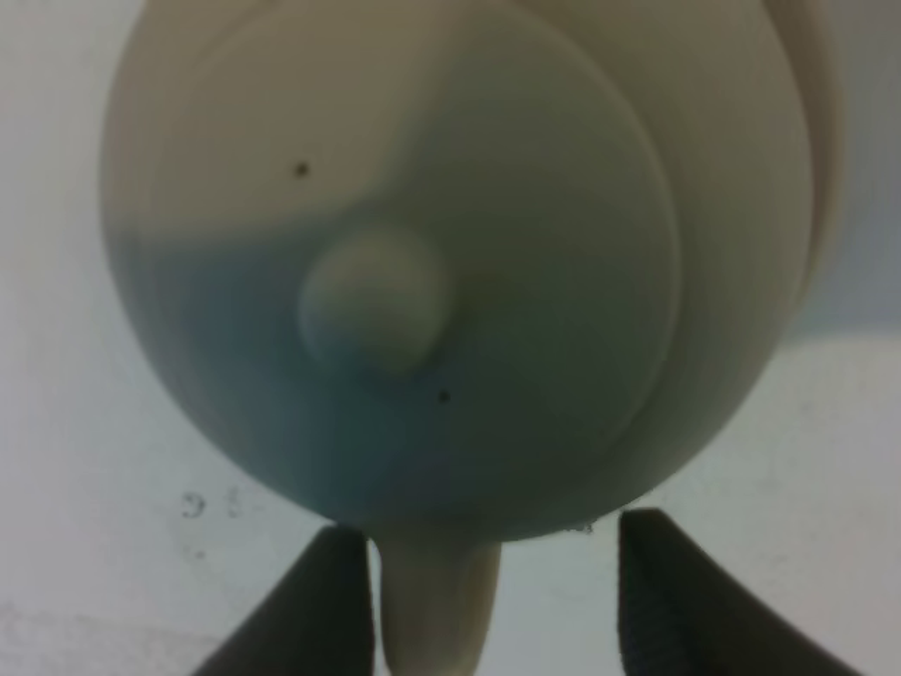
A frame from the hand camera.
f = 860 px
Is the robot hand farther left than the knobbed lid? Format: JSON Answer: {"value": false}
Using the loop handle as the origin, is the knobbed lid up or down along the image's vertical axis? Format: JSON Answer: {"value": "up"}
